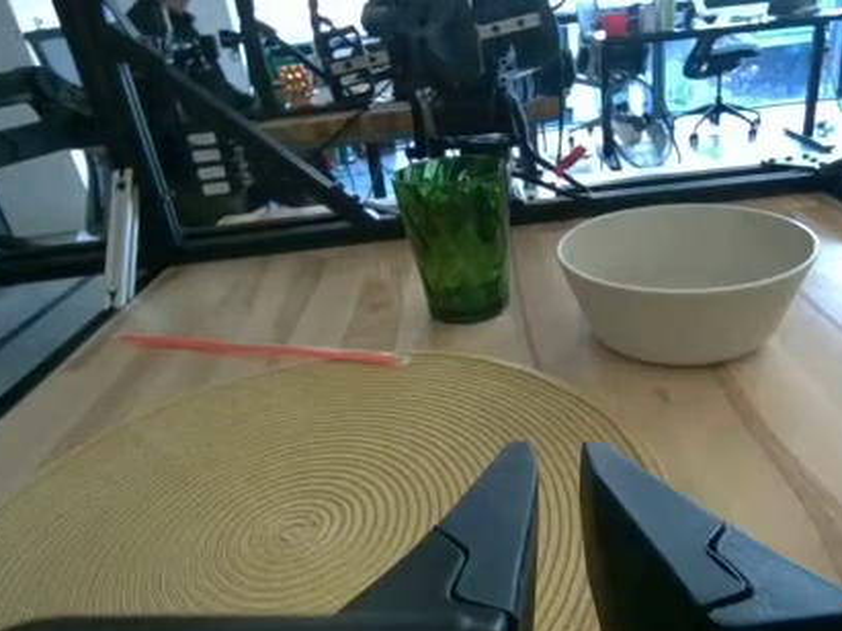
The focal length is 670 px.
### Taking x to grow rightward, would the offset dx = x_centre - x_object for the white bowl at x=685, y=273 be negative or positive?
Negative

### Which side should I shove the white bowl at x=685, y=273 from, right or left, so it slides out of the frame across the more distant side edge?
Right

